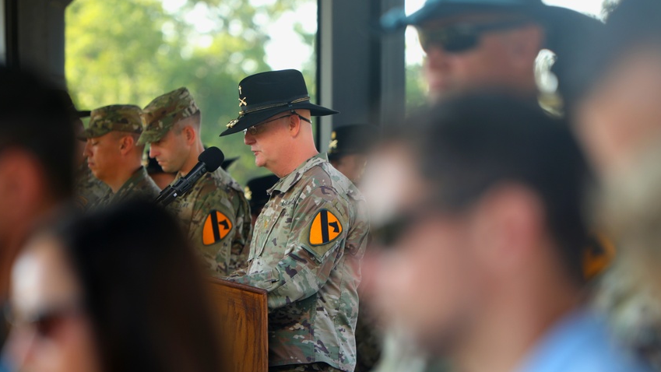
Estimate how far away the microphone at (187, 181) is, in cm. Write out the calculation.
Opposite edges: (162, 206), (221, 150)
True size parallel to the image plane: about 37.4 cm
Size in the image = sqrt((221 - 162)^2 + (206 - 150)^2) = 81 px
Focal length: about 1910 px
Distance = focal length * true size / size in the image = 1910 * 37.4 / 81 = 881.9 cm
